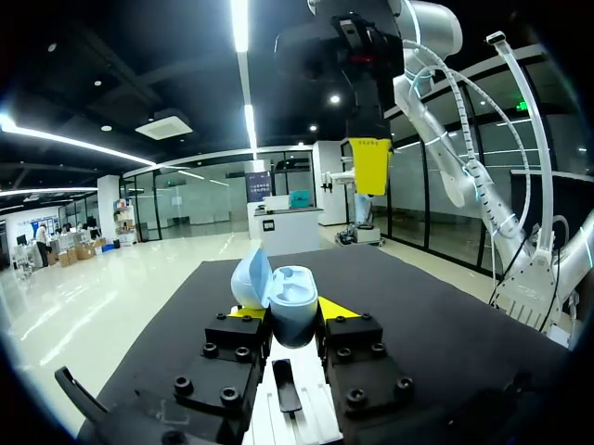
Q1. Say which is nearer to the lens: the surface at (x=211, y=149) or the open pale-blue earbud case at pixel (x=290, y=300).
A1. open pale-blue earbud case at pixel (x=290, y=300)

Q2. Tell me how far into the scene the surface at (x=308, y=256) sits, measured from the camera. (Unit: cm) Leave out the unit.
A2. 71.0

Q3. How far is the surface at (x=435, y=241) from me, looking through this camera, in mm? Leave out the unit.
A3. 2363

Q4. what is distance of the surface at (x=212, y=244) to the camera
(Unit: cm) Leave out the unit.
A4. 387.0

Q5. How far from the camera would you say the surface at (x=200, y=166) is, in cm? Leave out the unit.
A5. 468.1

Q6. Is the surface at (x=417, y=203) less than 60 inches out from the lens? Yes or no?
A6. no

